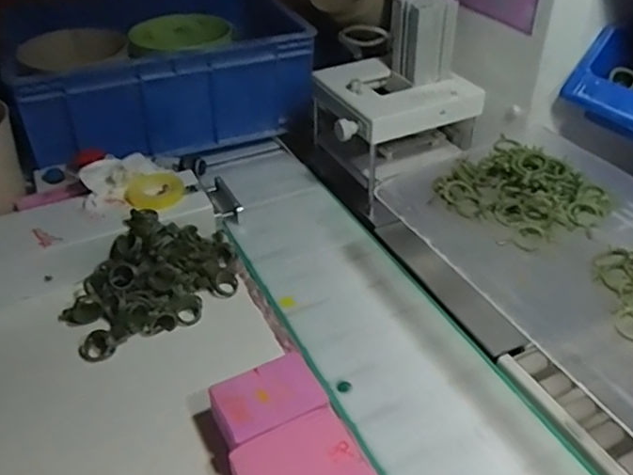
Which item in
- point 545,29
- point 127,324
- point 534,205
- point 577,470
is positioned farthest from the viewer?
point 545,29

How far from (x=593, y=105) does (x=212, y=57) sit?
368mm

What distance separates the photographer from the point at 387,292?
51.2cm

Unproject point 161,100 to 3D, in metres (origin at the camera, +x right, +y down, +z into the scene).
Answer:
(-0.163, -0.144, 0.642)

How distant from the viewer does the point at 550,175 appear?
1.425 ft

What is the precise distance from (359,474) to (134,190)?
0.313m

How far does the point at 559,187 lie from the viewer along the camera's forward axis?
1.418 feet

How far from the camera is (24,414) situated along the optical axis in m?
0.559

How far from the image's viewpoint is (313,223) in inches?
23.14

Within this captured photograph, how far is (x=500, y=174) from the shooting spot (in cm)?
45.0

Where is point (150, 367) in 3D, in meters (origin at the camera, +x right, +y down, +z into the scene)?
(-0.154, 0.120, 0.572)

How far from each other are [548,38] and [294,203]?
0.275 meters

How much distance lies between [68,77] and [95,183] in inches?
4.21

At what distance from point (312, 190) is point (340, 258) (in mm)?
121

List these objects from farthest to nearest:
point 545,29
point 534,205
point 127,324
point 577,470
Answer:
1. point 545,29
2. point 127,324
3. point 534,205
4. point 577,470

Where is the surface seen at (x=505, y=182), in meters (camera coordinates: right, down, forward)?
(0.135, -0.039, 0.443)

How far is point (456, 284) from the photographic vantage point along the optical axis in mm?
569

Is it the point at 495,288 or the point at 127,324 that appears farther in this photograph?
the point at 127,324

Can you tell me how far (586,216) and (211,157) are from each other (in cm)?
41.5

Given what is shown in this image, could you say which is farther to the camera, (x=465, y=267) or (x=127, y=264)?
(x=127, y=264)

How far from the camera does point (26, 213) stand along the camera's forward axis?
1.743 ft

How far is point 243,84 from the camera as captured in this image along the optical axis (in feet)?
2.218

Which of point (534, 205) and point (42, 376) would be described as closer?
point (534, 205)
